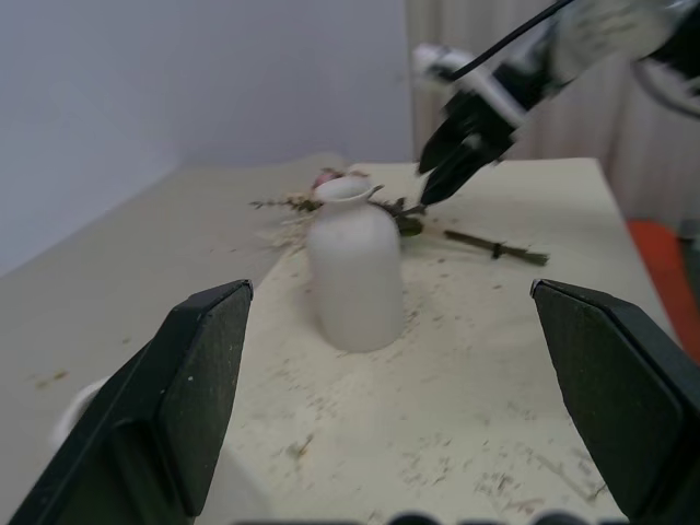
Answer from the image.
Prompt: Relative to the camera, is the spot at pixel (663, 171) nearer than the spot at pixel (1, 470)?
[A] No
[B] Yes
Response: A

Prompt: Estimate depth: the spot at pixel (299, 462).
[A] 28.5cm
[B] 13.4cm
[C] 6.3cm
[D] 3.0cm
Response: A

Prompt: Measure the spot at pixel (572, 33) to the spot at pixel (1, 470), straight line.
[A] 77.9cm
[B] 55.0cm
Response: B

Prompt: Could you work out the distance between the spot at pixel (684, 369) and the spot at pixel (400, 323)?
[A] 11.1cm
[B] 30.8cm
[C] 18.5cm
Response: B

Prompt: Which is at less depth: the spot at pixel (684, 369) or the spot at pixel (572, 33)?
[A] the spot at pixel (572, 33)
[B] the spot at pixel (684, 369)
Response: B

